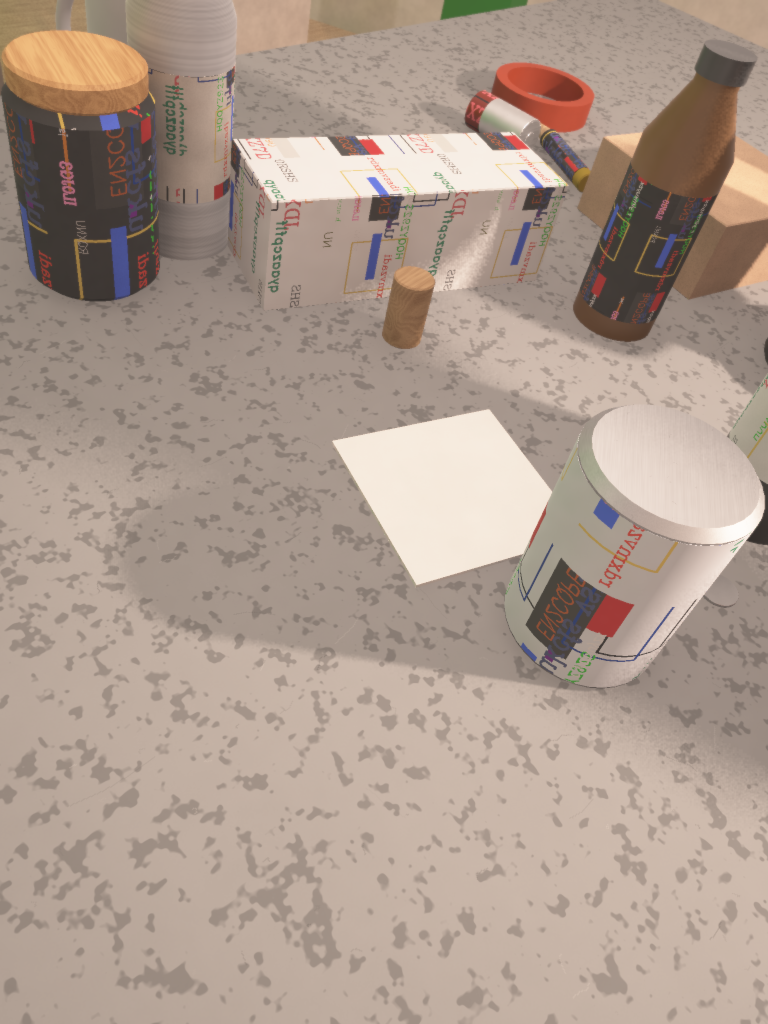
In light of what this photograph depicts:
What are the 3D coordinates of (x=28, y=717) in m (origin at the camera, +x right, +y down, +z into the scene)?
(-0.137, 0.079, 0.320)

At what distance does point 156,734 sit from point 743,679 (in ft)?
0.878

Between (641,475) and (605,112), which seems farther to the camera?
(605,112)

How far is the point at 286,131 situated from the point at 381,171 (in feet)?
0.727

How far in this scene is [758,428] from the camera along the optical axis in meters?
0.422

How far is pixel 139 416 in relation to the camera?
438 millimetres

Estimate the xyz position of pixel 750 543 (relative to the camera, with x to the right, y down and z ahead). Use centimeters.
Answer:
(20.1, 1.7, 45.5)

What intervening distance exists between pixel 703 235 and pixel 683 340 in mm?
80

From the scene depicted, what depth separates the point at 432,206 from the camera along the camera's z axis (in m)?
0.512

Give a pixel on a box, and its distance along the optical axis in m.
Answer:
(387, 213), 0.502 m

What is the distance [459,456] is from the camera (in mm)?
458

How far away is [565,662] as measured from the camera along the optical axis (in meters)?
0.360

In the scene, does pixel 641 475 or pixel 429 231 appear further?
pixel 429 231

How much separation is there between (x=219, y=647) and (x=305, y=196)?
268 millimetres

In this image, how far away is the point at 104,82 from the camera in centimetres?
41.1

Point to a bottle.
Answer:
[665,198]

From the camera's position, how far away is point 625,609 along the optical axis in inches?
12.83

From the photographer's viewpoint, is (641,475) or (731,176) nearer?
(641,475)

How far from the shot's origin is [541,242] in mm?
573
